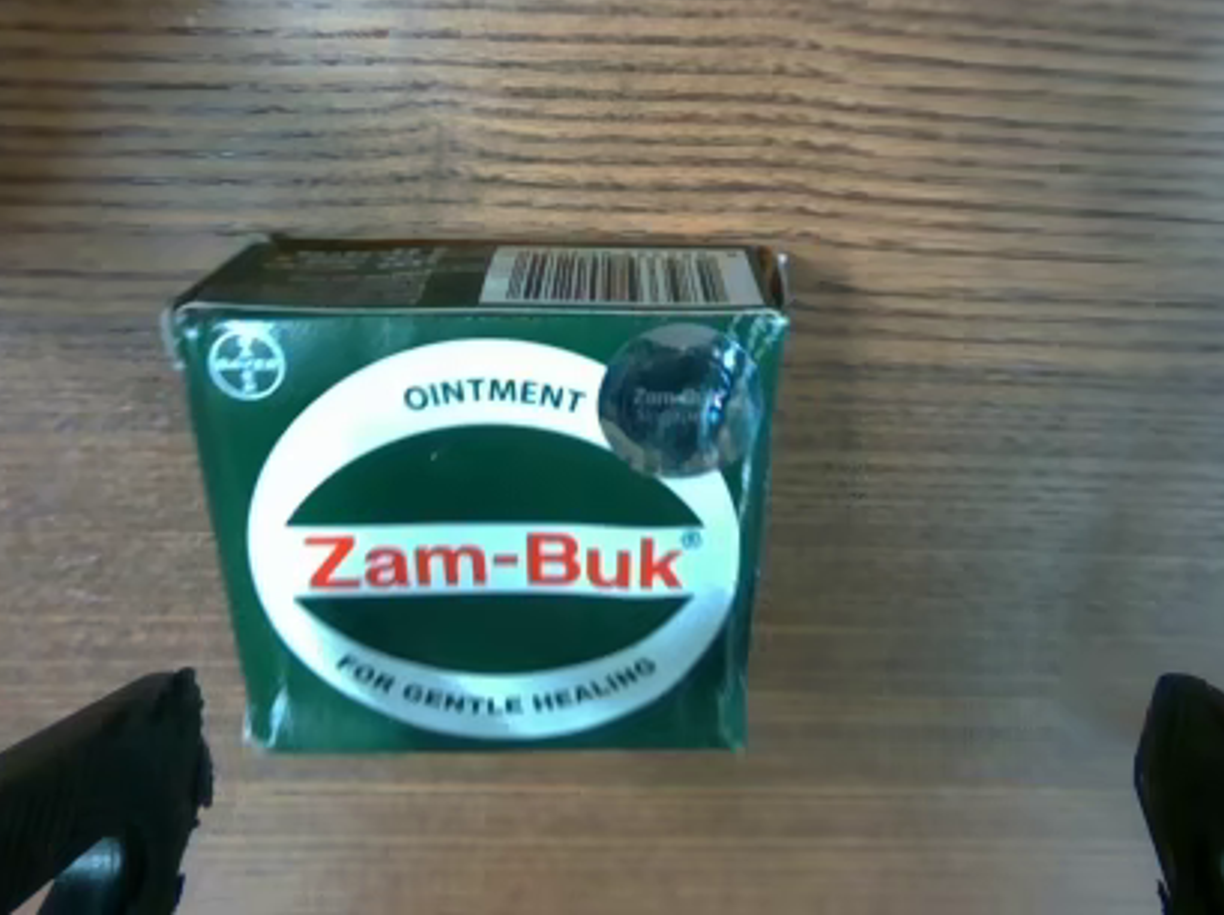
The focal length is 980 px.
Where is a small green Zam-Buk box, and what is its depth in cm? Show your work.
Position in the image: (480, 408)
Edge pixels: (207, 494), (764, 494)
Size in the image = 764 - 207 = 557 px
Physical size: about 6.3 cm
Depth = focal length * physical size / size in the image = 980 * 6.3 / 557 = 11.1 cm
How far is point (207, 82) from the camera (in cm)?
11.5
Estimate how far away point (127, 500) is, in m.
0.138
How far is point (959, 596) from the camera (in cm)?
14.9
